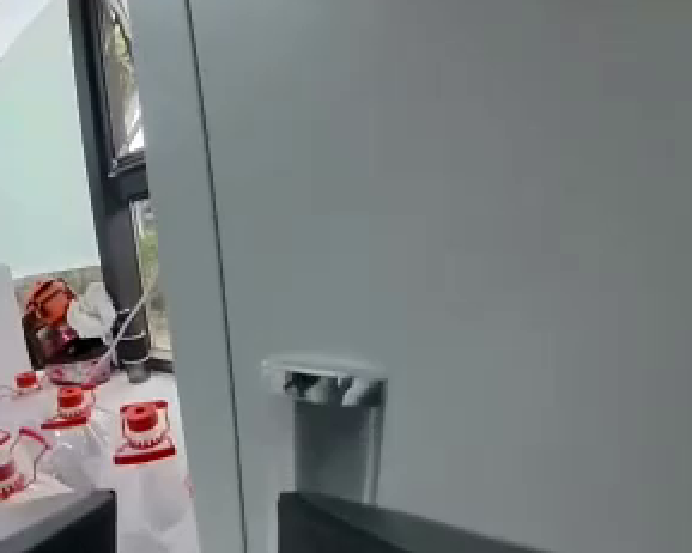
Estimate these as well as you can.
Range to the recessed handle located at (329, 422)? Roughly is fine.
Seen from the camera, the recessed handle located at (329, 422) lies at a depth of 12 cm.
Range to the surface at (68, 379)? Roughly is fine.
Seen from the camera, the surface at (68, 379) lies at a depth of 86 cm.
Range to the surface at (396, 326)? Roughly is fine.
Seen from the camera, the surface at (396, 326) lies at a depth of 11 cm.
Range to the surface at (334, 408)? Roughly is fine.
Seen from the camera, the surface at (334, 408) lies at a depth of 11 cm.
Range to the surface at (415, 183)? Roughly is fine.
Seen from the camera, the surface at (415, 183) lies at a depth of 10 cm.
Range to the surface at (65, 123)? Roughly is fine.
Seen from the camera, the surface at (65, 123) lies at a depth of 112 cm.
